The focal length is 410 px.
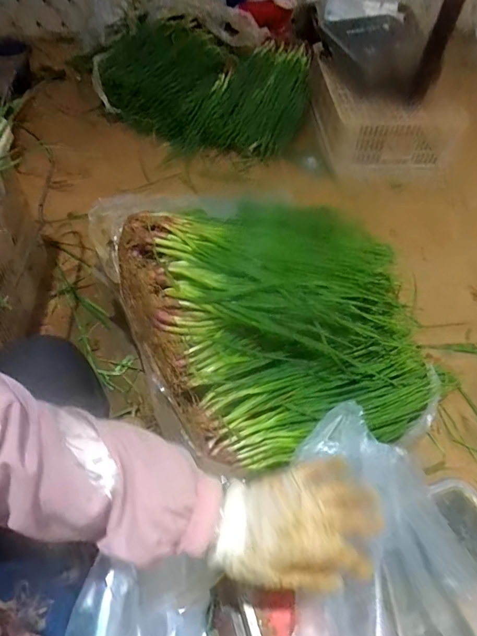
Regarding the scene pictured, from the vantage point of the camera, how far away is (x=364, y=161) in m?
1.291

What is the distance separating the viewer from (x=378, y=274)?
72.4cm

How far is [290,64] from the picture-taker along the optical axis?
136.2cm

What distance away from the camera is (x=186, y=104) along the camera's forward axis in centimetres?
148.3

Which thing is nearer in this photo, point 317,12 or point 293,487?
point 293,487

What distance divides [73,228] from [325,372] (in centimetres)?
87.5

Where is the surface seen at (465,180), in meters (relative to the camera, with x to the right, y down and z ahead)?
(0.705, -0.428, 1.286)

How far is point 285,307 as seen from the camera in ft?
2.164

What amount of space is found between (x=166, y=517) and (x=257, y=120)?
1.295 metres

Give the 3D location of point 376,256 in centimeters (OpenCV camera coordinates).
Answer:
(25.1, -11.2, 75.3)

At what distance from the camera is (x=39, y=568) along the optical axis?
1.364 ft

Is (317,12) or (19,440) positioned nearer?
(19,440)

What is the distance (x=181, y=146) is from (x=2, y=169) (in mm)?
773

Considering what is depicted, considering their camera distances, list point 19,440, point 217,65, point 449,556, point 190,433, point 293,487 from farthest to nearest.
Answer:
1. point 217,65
2. point 190,433
3. point 449,556
4. point 293,487
5. point 19,440

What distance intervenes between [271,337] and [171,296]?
0.171 metres

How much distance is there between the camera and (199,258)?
67.5cm

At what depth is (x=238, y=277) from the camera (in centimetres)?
64.8

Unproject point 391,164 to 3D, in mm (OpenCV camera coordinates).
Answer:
(482, -482, 1302)

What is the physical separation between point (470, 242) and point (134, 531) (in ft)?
3.987

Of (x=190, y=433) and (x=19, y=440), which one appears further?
(x=190, y=433)

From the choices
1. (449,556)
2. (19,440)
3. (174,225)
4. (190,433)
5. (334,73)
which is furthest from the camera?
(334,73)

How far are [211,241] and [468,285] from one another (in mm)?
731

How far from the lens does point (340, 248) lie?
0.713 metres
